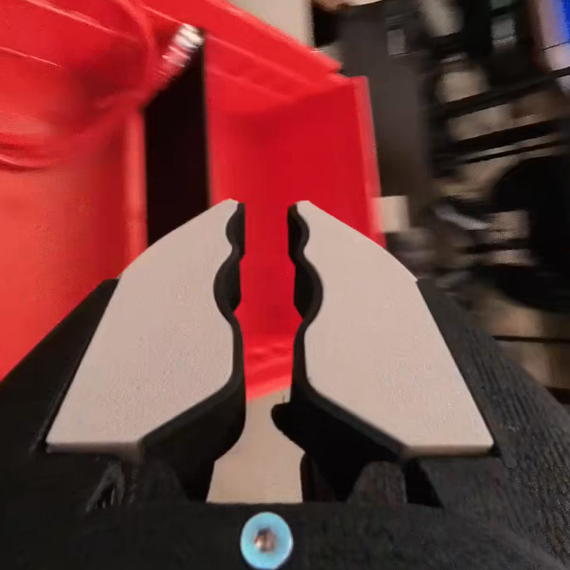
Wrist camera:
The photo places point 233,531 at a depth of 2 inches.
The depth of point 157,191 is 11 inches.
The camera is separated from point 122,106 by 10 inches.
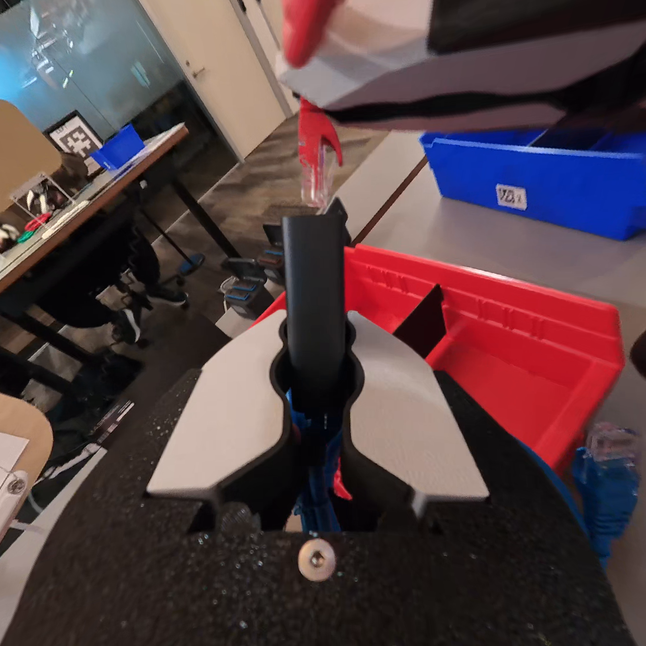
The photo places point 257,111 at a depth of 157 inches.
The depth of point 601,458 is 9 inches.
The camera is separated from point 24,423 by 12 inches.
